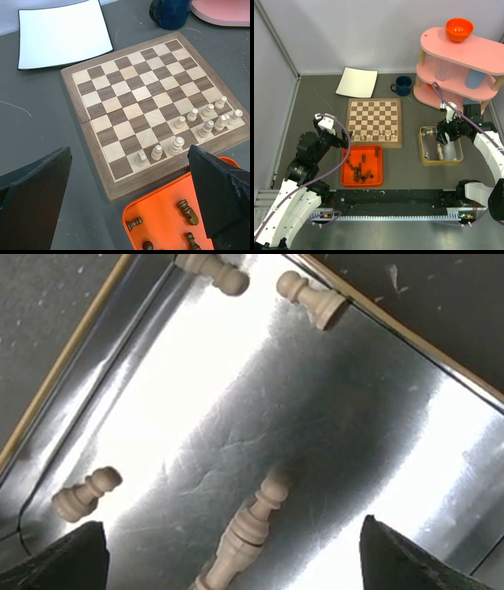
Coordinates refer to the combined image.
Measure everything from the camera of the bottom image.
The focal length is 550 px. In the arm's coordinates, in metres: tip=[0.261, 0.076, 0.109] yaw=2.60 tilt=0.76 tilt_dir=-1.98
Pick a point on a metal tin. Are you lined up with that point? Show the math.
Metal tin: pixel (458, 483)
Where the gripper would land, going straight down: (262, 482)
Error right in the image ≈ 0.083 m
Error up in the image ≈ 0.001 m
Image right, in the arm's axes = (cos(yaw), sin(yaw)) = (cos(2.60), sin(2.60)) = (-0.857, 0.516)
Image up, in the arm's axes = (-sin(yaw), cos(yaw)) = (-0.516, -0.857)
Move = error right × image right + error up × image up = 0.083 × (-0.857, 0.516) + 0.001 × (-0.516, -0.857) = (-0.072, 0.042) m
Target = tip + move = (0.261, 0.076) + (-0.072, 0.042) = (0.189, 0.118) m
Distance to move = √((-0.072)² + 0.042²) = 0.083 m
Lined up (within 0.02 m)? 0.083 ≥ 0.02, so no
